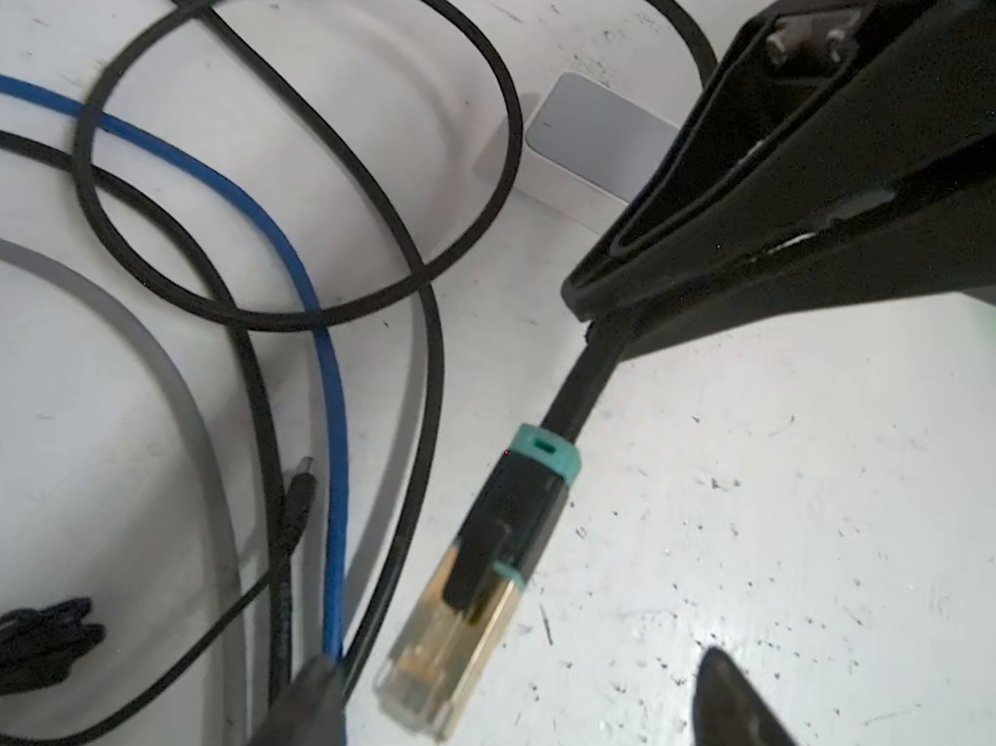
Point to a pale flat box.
[597, 142]
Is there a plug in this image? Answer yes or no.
Yes
